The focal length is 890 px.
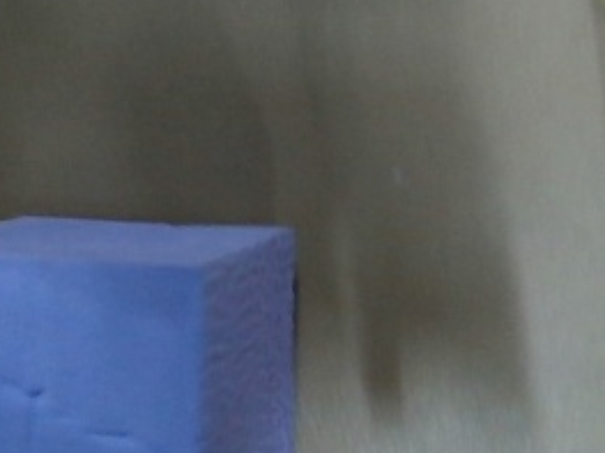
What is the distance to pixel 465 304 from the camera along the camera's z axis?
19.3cm

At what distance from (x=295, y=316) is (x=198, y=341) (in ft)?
0.223

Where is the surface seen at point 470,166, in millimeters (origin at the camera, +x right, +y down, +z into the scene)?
(35, -13, 190)

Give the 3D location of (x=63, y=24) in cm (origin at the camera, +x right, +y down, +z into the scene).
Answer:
(-5.2, -4.4, 18.8)

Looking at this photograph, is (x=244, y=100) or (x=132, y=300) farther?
(x=244, y=100)

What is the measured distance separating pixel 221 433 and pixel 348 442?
64 millimetres

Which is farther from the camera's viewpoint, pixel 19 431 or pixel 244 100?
pixel 244 100

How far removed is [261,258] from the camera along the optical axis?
16.2 cm

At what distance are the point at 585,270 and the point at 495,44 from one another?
0.166 feet

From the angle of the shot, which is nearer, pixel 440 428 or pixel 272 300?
pixel 272 300

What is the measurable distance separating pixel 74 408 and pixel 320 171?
0.081 metres

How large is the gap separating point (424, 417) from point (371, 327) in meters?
0.022

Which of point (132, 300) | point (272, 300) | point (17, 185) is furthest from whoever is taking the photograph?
point (17, 185)

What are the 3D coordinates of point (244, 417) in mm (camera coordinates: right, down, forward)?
(-10, 32, 152)

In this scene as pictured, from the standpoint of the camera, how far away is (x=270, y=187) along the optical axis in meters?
0.191

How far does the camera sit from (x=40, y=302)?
128 millimetres

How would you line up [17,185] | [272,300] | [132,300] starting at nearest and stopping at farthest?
1. [132,300]
2. [272,300]
3. [17,185]

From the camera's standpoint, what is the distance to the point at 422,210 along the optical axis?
191 millimetres

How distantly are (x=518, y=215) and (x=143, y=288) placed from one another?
3.72 inches

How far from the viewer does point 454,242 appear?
0.628 feet

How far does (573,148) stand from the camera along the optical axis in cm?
18.9

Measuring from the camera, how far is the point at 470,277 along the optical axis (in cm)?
19.2

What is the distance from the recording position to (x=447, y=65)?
0.188 meters
